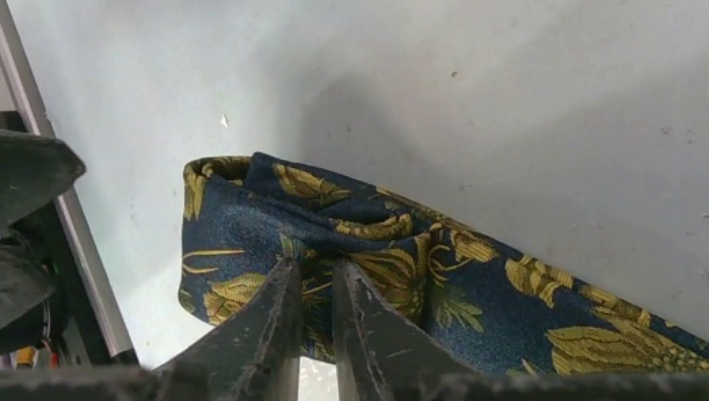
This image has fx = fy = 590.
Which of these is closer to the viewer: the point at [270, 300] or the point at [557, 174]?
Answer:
That would be the point at [270, 300].
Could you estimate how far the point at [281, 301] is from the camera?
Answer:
It's 0.110 m away.
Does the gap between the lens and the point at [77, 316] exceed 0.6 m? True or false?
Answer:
False.
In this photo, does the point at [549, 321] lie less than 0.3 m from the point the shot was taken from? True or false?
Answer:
True.
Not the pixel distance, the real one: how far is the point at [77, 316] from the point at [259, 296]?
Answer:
Approximately 0.228 m.
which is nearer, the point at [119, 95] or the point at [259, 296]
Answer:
The point at [259, 296] is closer.
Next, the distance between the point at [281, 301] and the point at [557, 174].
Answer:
Looks like 0.069 m.
